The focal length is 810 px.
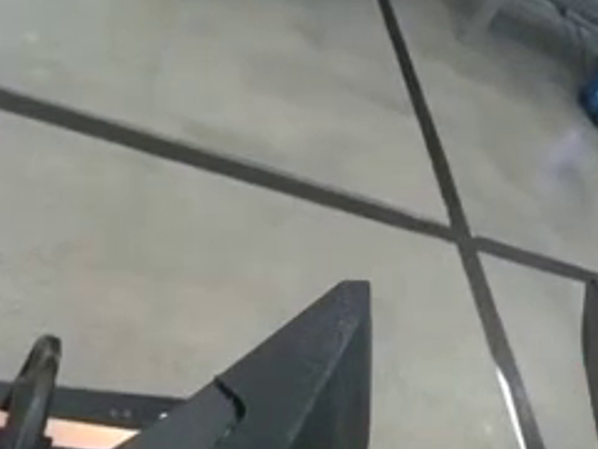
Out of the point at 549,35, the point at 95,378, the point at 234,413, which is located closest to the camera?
the point at 234,413

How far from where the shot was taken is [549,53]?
3998mm

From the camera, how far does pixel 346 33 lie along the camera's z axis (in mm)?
3094

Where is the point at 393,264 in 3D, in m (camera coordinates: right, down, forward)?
(0.262, 0.107, 2.190)

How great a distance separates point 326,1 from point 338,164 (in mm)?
1072

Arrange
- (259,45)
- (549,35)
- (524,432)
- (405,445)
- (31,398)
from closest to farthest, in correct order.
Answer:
(31,398) < (405,445) < (524,432) < (259,45) < (549,35)

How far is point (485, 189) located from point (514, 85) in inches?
38.95

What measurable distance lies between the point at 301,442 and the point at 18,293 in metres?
1.645

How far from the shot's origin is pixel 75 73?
218.5 cm

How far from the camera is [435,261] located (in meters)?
2.288

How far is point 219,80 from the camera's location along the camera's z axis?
246.1 centimetres

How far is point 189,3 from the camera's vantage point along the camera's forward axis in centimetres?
272.0

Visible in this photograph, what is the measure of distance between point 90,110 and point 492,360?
3.985ft

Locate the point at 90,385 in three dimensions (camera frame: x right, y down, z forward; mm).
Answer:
(-369, 290, 1544)

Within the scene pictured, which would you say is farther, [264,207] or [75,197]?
[264,207]

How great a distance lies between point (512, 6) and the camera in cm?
382.3

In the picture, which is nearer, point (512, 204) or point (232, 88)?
point (232, 88)

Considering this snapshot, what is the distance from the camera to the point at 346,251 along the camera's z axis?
2.148 m

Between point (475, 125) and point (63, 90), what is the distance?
5.152ft

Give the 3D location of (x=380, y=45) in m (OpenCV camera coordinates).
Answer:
(0.332, -0.713, 3.164)

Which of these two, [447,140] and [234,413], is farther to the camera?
[447,140]

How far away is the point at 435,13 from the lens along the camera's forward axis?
12.101ft
